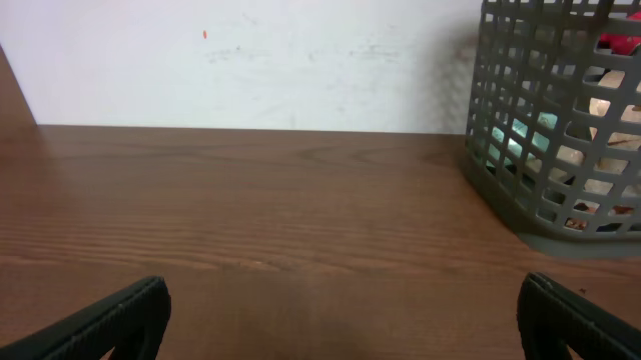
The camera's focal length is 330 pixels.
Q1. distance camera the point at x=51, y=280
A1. Depth: 0.303 meters.

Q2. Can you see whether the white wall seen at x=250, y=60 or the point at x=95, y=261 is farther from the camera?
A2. The white wall seen at x=250, y=60 is further away.

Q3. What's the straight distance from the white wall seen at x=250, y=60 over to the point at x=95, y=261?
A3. Looks like 0.387 meters.

